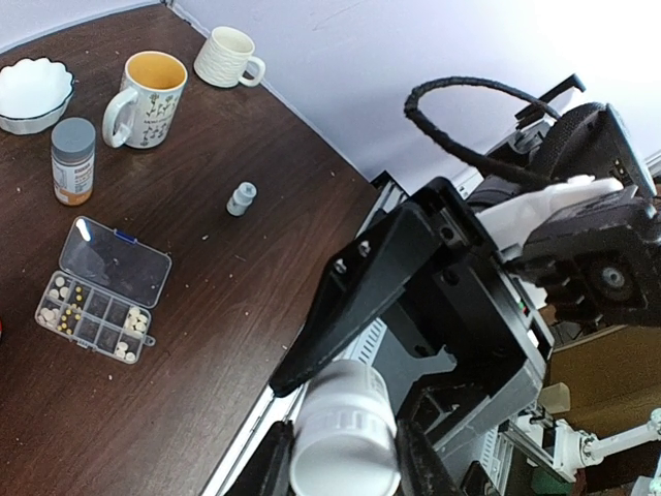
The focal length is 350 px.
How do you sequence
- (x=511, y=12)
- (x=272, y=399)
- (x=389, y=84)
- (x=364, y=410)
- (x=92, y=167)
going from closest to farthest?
(x=364, y=410) → (x=92, y=167) → (x=272, y=399) → (x=511, y=12) → (x=389, y=84)

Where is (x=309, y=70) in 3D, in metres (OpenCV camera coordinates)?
(-0.068, -0.403, 0.672)

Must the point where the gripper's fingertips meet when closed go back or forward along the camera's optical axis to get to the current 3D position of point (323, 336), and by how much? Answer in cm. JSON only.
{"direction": "forward", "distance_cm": 1.8}

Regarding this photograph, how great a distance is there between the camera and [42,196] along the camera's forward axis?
1.063 ft

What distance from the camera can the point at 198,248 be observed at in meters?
0.440

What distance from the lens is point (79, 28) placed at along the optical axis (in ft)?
1.427

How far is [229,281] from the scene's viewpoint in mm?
448

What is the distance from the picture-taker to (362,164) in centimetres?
77.8

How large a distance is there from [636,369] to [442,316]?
2.728 m

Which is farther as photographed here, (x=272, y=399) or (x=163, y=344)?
(x=272, y=399)

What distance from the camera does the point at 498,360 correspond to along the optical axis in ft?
0.438

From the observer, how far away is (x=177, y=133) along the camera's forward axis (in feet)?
1.606

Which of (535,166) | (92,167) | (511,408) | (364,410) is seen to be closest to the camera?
(364,410)

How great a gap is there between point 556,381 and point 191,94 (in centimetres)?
298.0

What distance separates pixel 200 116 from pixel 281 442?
22.98 inches

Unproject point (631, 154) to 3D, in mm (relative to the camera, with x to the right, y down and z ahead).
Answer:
(138, -49, 120)

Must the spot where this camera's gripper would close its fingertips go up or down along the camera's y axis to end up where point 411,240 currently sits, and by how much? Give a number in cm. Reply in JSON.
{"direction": "up", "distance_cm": 6.0}

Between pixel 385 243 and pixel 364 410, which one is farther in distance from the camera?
pixel 385 243

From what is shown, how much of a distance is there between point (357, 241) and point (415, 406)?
80 mm

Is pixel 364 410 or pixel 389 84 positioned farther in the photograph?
pixel 389 84

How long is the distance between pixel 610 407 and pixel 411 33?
8.328 ft

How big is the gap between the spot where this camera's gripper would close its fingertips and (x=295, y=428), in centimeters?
1.5

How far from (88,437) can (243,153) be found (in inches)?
18.82

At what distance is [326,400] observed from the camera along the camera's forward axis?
3.72 inches

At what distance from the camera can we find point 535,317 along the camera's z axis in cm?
13.7

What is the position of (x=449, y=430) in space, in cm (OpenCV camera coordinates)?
(4.0, 6.3, 11.3)

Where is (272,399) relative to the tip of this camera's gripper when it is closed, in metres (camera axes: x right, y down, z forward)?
(-0.088, 0.126, 0.319)
